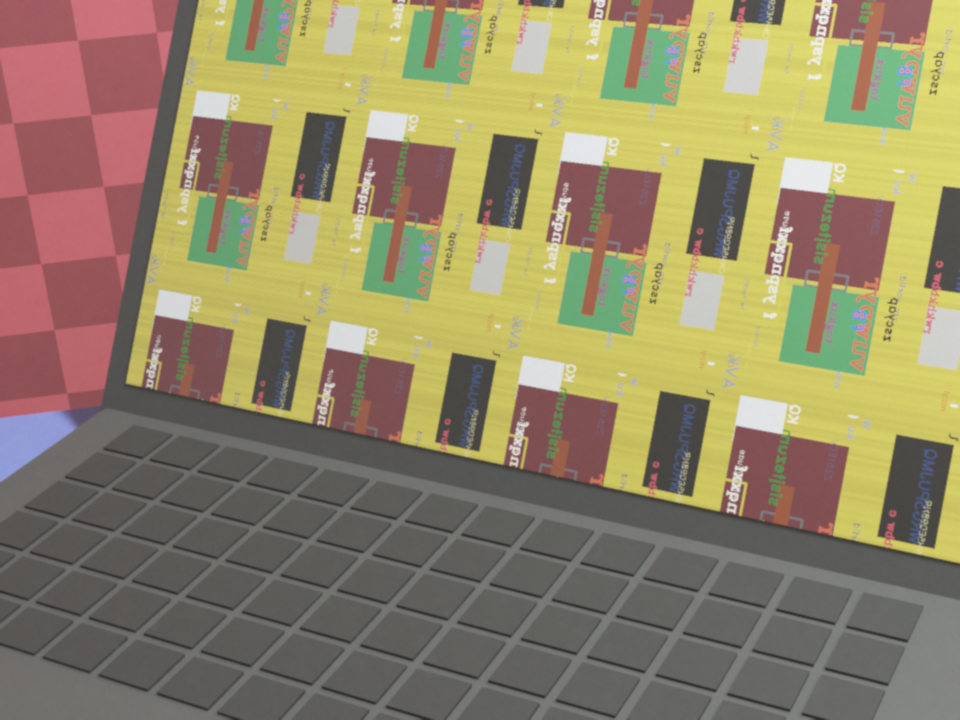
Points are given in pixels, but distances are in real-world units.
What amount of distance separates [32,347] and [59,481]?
31.0cm

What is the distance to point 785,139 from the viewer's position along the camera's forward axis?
46.2cm

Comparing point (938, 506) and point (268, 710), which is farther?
point (938, 506)

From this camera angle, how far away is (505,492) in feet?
1.608

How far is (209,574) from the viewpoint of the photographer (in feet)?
1.513

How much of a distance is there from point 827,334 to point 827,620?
3.16 inches

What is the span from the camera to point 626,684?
40.7cm

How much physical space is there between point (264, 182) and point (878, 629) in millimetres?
246

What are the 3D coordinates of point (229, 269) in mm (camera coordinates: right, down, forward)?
(-83, -30, 539)

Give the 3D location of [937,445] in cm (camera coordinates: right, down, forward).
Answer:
(12.3, 2.3, 43.7)

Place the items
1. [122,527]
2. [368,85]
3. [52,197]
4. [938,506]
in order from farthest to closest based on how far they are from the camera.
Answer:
[52,197]
[368,85]
[122,527]
[938,506]

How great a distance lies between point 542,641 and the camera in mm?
425

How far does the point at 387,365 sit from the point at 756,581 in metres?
0.138

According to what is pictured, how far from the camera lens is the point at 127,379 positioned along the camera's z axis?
55.3 cm

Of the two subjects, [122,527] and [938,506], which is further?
[122,527]

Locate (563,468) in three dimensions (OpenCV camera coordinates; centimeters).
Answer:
(2.5, 3.2, 48.2)

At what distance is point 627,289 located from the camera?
0.479 meters

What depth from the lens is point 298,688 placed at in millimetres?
413

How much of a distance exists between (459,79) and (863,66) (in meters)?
0.126

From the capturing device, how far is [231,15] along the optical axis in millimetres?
548

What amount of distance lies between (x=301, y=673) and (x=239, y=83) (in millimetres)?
217

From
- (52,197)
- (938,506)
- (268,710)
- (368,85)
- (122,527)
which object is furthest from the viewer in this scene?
(52,197)

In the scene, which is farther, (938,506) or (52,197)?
(52,197)
